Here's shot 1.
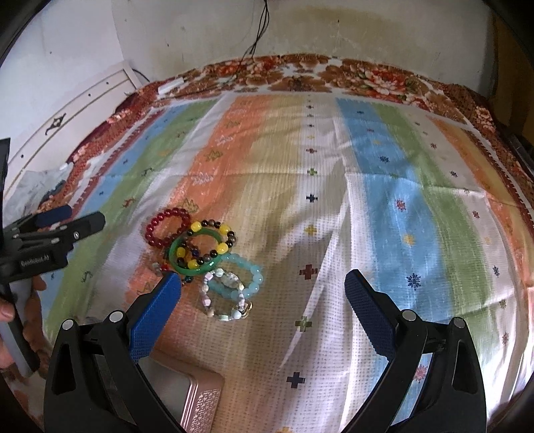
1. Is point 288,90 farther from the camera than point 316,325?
Yes.
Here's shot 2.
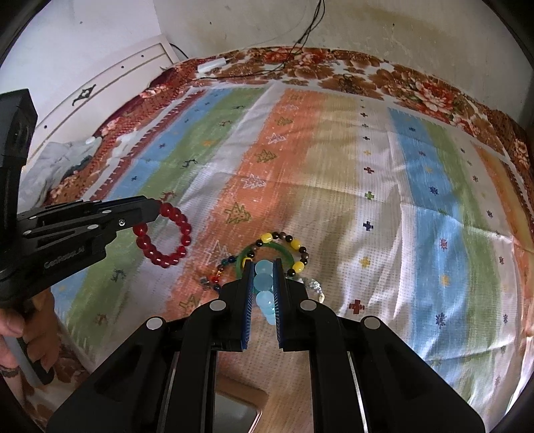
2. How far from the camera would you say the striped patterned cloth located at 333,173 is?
0.33 meters.
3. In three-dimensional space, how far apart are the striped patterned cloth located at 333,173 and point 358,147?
0.10 meters.
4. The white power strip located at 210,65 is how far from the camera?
0.76 meters.
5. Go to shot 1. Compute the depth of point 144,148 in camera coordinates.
0.46 meters.
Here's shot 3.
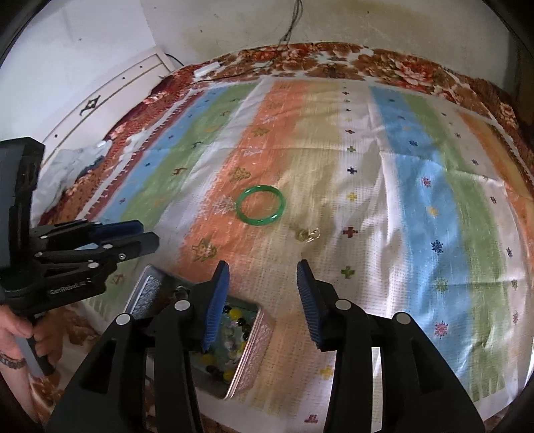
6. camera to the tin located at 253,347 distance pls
0.14 meters.
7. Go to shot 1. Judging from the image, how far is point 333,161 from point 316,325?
0.26 meters.
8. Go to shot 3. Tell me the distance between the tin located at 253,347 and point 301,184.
0.24 meters.
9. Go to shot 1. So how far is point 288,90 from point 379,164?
0.47 meters.
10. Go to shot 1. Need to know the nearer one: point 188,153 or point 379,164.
Point 379,164.
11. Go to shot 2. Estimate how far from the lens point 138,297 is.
0.23 meters.
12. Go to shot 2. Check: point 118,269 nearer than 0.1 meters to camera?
No.
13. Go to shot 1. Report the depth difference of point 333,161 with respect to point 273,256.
0.09 meters.
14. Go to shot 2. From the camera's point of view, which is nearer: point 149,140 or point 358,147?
Point 358,147.
